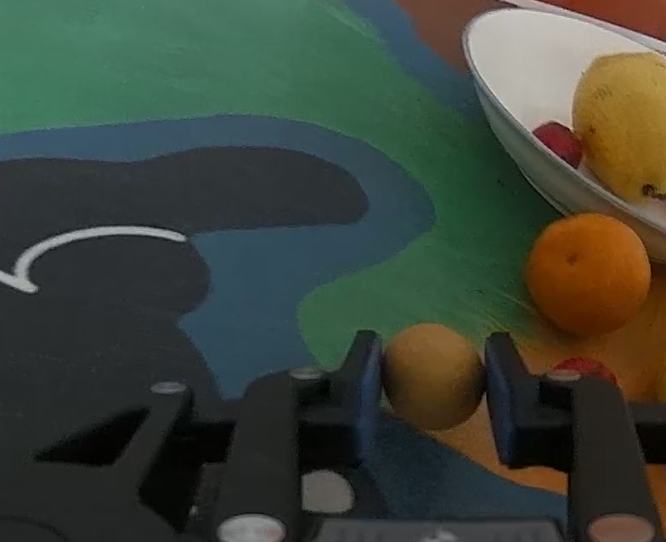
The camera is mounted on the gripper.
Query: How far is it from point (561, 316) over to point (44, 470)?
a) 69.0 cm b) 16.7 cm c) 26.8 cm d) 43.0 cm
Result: b
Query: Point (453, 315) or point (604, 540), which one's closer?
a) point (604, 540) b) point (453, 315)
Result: a
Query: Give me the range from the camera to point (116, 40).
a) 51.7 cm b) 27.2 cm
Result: b
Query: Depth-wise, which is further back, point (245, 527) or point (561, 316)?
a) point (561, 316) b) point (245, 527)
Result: a
